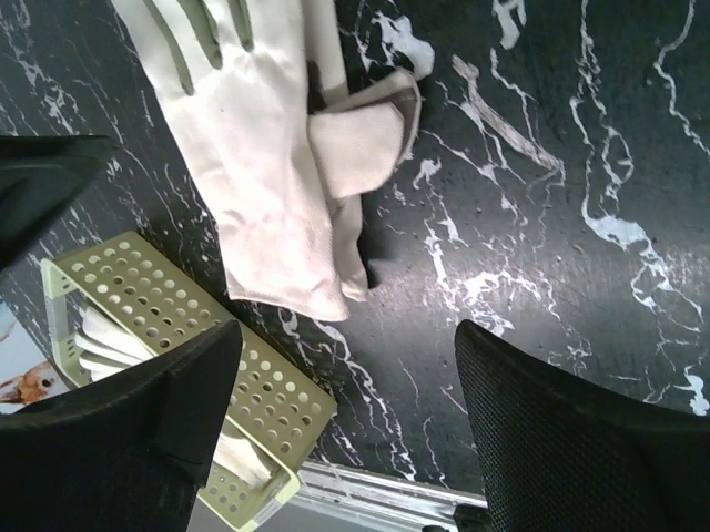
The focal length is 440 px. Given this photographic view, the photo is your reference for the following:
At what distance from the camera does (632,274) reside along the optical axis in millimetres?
223

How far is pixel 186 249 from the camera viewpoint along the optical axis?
1.332 feet

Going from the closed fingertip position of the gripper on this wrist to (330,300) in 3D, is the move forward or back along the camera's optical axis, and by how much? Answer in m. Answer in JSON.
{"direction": "forward", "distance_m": 0.134}

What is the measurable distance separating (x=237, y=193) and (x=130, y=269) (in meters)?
0.163

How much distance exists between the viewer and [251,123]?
0.882 ft

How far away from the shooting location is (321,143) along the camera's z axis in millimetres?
246

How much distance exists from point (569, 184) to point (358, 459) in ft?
1.117

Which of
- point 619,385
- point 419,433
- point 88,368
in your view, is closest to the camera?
point 619,385

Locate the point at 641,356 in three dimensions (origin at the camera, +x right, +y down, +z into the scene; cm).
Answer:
(16.1, 4.8, 24.2)

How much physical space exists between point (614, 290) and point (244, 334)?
11.96 inches

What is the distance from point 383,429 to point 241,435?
135 mm

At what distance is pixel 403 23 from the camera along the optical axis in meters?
0.218

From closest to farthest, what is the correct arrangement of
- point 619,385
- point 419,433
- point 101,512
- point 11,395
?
point 101,512 → point 619,385 → point 419,433 → point 11,395

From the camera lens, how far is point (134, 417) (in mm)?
77

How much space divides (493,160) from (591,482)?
19.1 centimetres

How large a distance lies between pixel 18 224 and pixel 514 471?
10.55 inches

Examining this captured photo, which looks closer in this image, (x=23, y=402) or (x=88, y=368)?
(x=88, y=368)

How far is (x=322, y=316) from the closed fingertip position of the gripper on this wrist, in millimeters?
149

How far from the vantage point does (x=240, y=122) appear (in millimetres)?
271

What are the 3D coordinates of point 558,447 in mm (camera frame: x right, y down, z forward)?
(35, 31, 75)

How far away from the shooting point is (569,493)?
72mm

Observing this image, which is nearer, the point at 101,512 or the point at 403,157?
the point at 101,512

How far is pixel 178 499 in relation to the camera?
96 mm

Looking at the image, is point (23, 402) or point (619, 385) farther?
point (23, 402)

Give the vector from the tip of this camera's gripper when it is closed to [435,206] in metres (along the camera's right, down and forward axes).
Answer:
(0.050, -0.058, 0.111)

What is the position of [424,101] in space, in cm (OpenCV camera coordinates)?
(3.7, -9.1, 23.2)

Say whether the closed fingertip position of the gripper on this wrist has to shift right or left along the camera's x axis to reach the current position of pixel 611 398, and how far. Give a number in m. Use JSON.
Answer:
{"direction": "right", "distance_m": 0.050}
